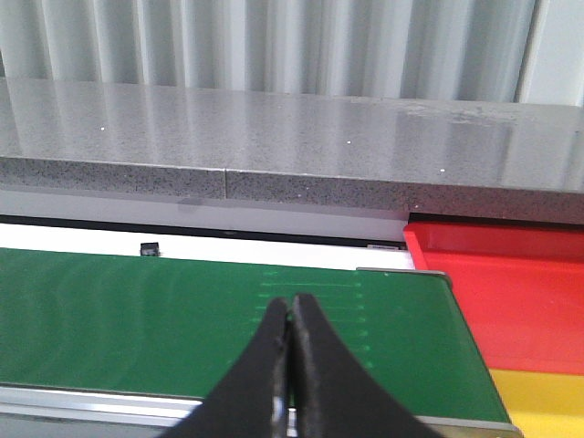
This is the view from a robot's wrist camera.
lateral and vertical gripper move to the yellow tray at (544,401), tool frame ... 18.4 cm right and 18.0 cm down
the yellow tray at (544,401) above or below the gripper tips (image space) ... below
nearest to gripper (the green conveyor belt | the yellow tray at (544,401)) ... the green conveyor belt
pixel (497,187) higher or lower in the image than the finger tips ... higher
